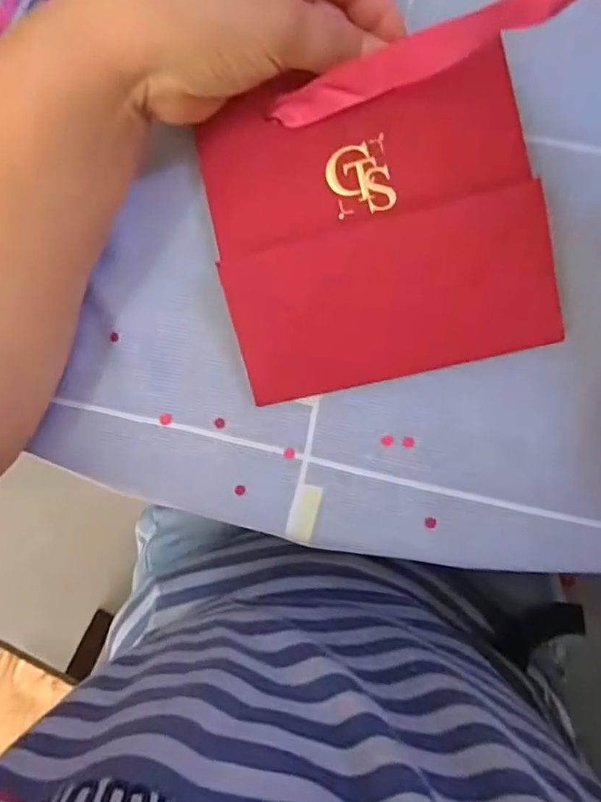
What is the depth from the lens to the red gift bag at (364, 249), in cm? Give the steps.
Edges: (216, 263), (543, 195)
Actual span parallel to the image plane ~ 14.6 cm
Span in pixels = sqrt((543 - 216)**2 + (263 - 195)**2) = 334 px
Focal length ~ 540 px
Distance = focal length * actual span / span in pixels = 540 * 14.6 / 334 = 23.6 cm
